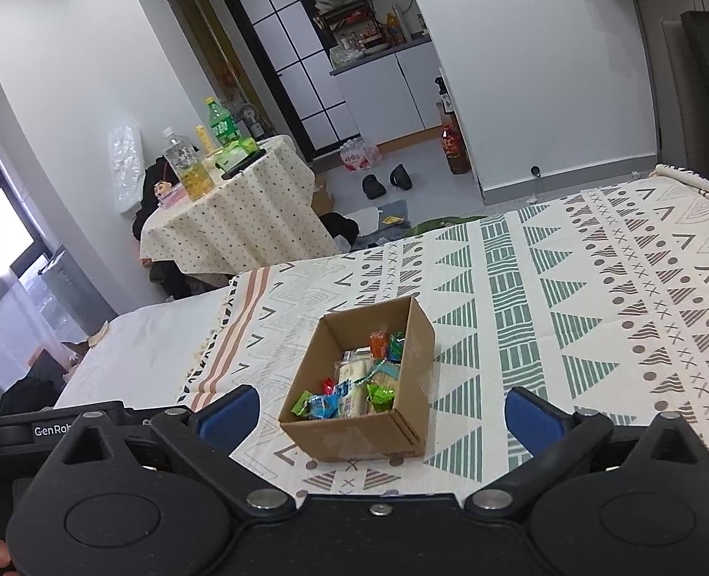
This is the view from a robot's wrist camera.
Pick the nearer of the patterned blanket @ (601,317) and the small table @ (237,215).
the patterned blanket
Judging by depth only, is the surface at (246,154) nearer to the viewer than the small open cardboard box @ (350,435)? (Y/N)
N
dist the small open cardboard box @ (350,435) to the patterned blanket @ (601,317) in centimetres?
36.7 cm
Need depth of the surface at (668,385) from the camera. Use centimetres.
31.9 cm
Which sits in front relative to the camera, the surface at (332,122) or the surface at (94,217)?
the surface at (94,217)
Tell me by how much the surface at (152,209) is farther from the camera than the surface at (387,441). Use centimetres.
116.8 cm
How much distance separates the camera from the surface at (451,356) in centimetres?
52.6 cm
